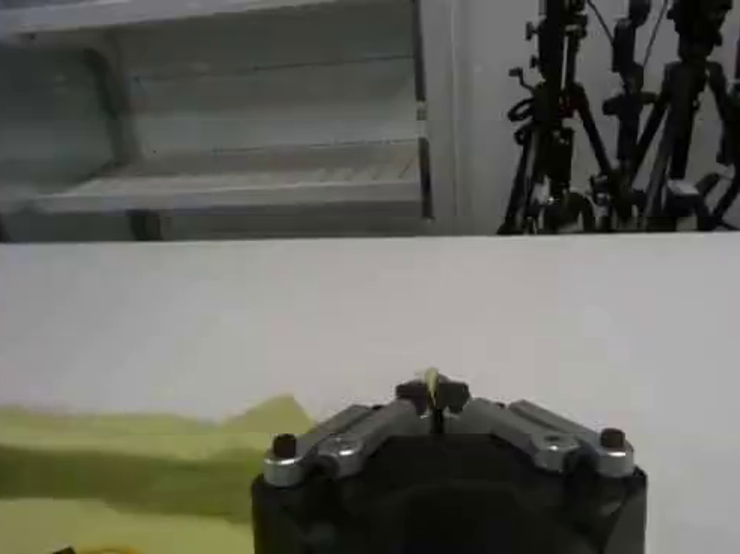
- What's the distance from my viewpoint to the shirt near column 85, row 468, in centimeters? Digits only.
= 28.1
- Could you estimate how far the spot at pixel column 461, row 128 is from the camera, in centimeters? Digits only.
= 140.2
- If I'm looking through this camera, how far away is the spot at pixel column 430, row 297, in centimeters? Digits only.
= 42.2
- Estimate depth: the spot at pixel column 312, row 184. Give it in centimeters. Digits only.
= 103.6
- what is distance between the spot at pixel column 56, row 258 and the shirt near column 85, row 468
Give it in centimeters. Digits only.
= 42.8
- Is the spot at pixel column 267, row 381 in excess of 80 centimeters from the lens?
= No.
